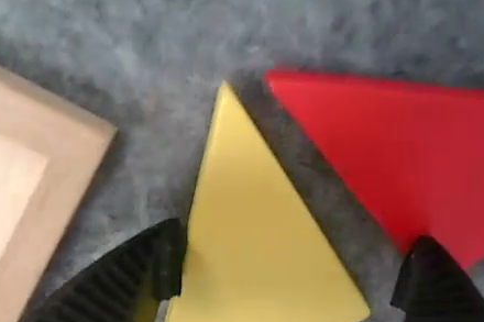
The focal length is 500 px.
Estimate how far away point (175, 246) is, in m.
0.111
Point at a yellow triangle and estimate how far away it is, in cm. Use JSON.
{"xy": [237, 212], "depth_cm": 11.0}
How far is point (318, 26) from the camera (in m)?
0.107
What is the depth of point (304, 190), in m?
0.119
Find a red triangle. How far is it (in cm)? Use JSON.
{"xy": [413, 158], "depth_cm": 11.0}
